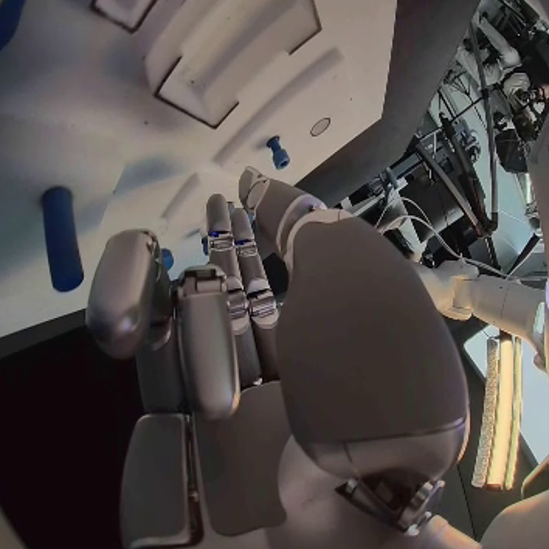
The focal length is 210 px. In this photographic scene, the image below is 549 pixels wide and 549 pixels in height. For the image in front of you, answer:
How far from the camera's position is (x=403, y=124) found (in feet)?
0.971

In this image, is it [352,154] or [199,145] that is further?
[352,154]

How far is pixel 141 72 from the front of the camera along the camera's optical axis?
0.210 ft

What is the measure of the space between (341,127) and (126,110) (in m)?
0.205

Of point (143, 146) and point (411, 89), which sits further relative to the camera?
point (411, 89)

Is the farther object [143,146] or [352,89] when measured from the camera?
[352,89]

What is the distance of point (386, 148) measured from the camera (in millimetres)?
380

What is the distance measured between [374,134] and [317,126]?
0.174 metres

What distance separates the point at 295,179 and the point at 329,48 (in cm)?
16.7

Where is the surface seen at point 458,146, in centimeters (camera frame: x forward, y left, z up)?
(46.4, -60.6, 33.7)

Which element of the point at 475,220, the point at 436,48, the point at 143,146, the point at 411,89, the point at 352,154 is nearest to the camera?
the point at 143,146

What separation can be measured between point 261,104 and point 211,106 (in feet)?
0.170

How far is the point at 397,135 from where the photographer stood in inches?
13.12

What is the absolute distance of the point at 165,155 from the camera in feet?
0.381

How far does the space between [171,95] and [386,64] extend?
0.598 ft

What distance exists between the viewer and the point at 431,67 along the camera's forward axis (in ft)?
0.509

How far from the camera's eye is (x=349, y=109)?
6.78 inches

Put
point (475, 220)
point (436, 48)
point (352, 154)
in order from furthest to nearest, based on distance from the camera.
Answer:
point (475, 220) → point (352, 154) → point (436, 48)

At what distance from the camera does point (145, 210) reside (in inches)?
5.89

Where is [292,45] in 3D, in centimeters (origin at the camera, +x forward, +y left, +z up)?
(7.1, -0.6, 8.2)

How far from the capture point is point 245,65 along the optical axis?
7.3 centimetres

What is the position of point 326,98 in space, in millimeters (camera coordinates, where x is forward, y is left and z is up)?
(136, -39, 110)

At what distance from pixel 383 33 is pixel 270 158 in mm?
129
